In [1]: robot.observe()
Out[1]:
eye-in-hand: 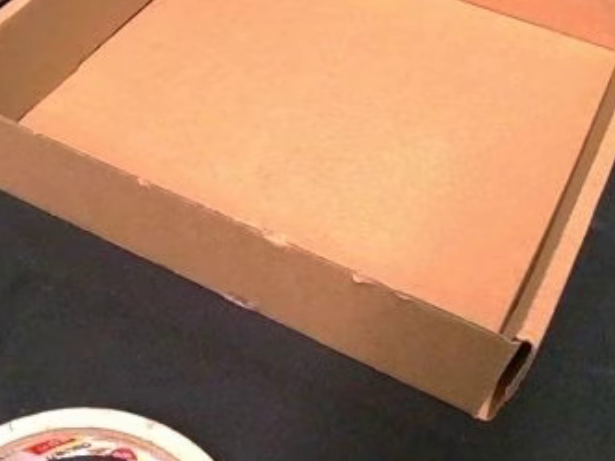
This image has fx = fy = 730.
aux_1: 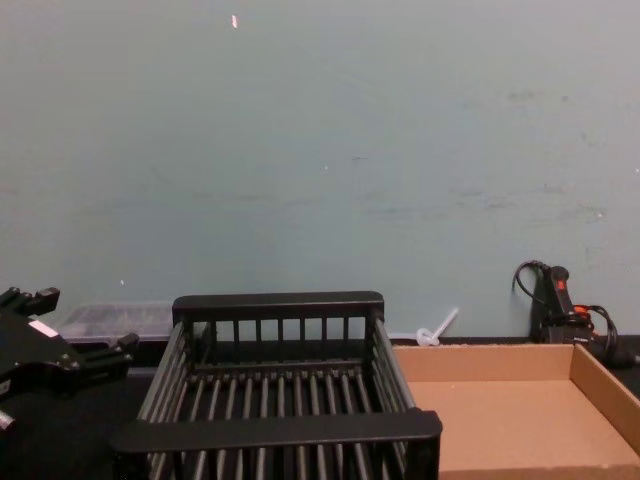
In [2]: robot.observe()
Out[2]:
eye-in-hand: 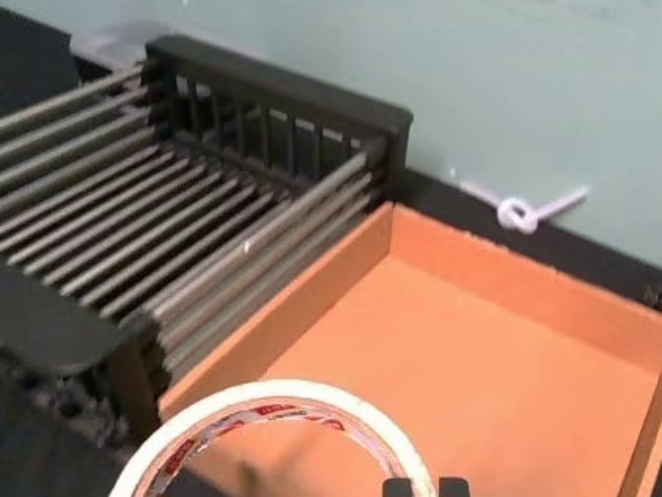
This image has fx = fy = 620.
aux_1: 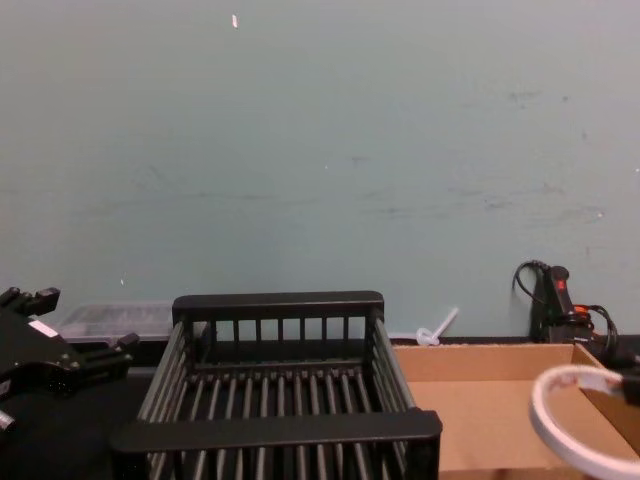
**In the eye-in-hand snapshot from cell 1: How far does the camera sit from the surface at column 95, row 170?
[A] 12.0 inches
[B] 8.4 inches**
[B] 8.4 inches

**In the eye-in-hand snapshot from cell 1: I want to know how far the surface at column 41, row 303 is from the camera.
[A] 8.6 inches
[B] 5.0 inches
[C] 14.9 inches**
[A] 8.6 inches

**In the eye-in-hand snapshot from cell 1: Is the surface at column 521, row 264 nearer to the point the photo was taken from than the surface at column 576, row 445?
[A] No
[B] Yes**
[A] No

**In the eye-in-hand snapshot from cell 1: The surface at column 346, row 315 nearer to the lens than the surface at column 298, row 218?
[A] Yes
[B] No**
[A] Yes

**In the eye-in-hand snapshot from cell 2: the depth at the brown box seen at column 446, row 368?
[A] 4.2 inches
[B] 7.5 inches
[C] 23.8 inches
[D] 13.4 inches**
[D] 13.4 inches

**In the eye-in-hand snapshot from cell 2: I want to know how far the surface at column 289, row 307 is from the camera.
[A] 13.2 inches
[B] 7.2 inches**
[A] 13.2 inches

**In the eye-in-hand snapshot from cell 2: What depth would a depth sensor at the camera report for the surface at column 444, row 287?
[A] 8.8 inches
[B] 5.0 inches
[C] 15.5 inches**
[C] 15.5 inches

